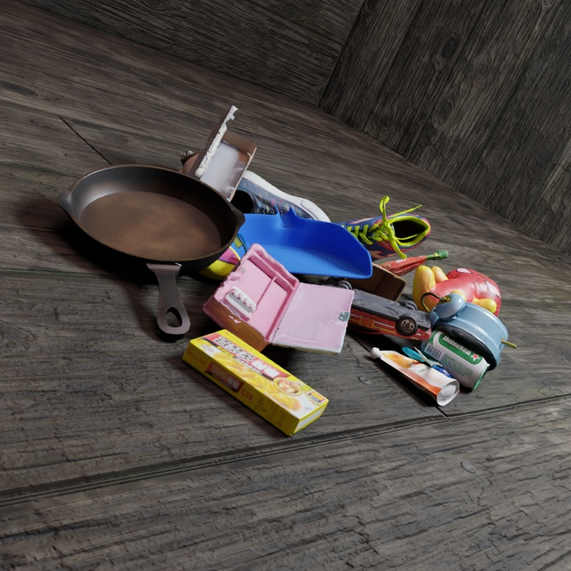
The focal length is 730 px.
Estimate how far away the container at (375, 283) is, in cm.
125.3
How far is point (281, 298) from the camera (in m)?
0.933
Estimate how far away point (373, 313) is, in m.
1.083
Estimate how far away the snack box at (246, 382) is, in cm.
79.8
